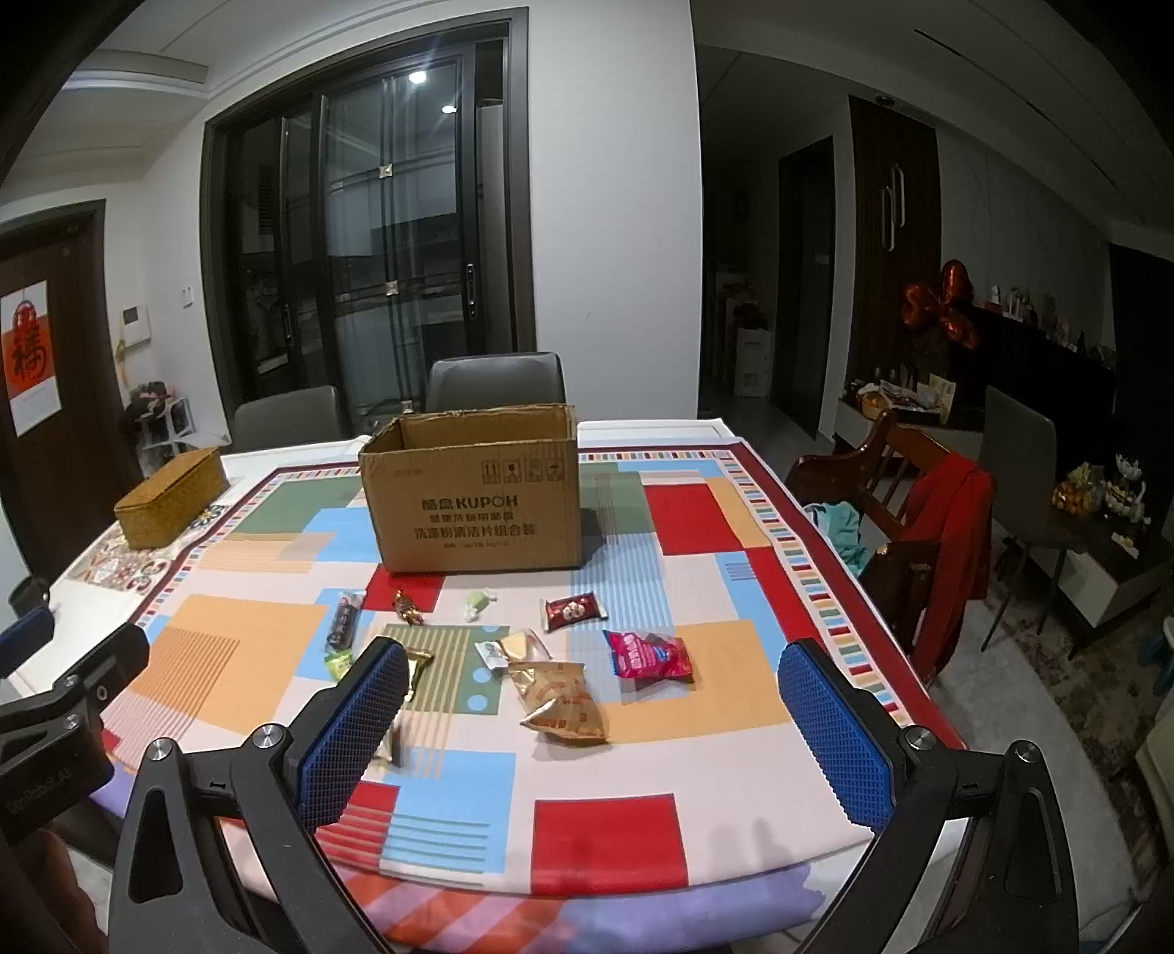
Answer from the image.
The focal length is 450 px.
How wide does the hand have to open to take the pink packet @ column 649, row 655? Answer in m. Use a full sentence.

The span of the pink packet @ column 649, row 655 from edge to edge is 0.042 metres.

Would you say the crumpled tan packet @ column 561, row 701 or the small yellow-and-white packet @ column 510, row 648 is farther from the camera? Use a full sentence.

Out of the crumpled tan packet @ column 561, row 701 and the small yellow-and-white packet @ column 510, row 648, the one further from the camera is the small yellow-and-white packet.

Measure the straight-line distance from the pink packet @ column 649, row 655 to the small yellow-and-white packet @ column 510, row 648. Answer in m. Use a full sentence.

The direct distance between the pink packet @ column 649, row 655 and the small yellow-and-white packet @ column 510, row 648 works out to 0.127 metres.

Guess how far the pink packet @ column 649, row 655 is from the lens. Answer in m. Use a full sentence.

The depth of the pink packet @ column 649, row 655 is 0.357 metres.

